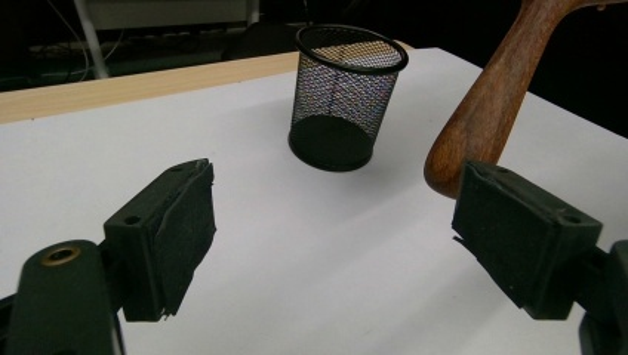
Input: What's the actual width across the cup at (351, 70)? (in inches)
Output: About 2.9 in.
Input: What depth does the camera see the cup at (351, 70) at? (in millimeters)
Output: About 222 mm.
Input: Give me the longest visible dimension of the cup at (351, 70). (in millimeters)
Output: About 126 mm.
